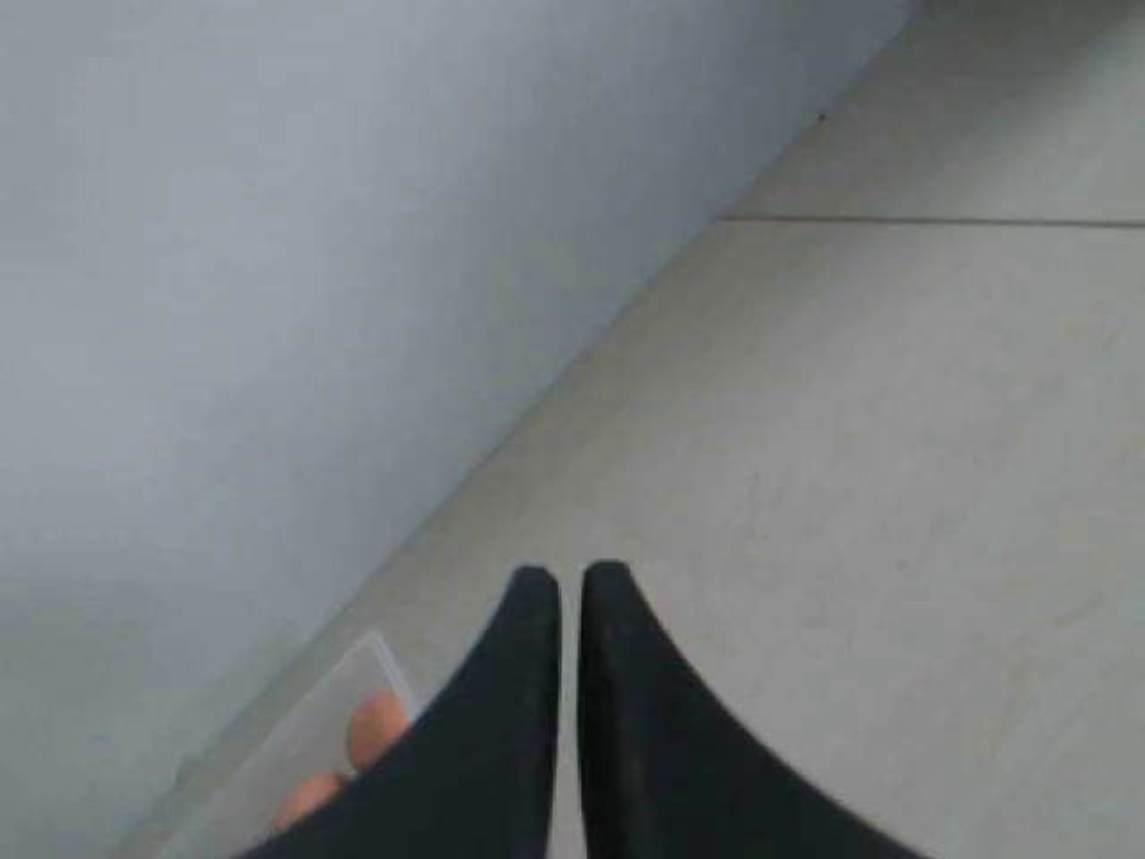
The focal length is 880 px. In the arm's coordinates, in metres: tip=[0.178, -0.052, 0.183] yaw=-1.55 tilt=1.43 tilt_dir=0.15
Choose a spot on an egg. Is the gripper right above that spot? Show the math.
Egg: at (374, 731)
Going straight down, the gripper lands: below the picture
Error right in the picture ~ -0.268 m
Error up in the picture ~ 0.216 m
Picture right, in the arm's axes = (cos(yaw), sin(yaw)) = (cos(-1.55), sin(-1.55)) = (0.021, -1.000)
Picture up, in the arm's axes = (-sin(yaw), cos(yaw)) = (1.000, 0.021)
Move = error right * picture right + error up * picture up = -0.268 * (0.021, -1.000) + 0.216 * (1.000, 0.021) = (0.210, 0.273) m
Goal = tip + move = (0.178, -0.052) + (0.210, 0.273) = (0.388, 0.221) m
Length of the move = sqrt(0.210**2 + 0.273**2) = 0.344 m
Lined up (within 0.02 m)? 0.344 >= 0.02, so no
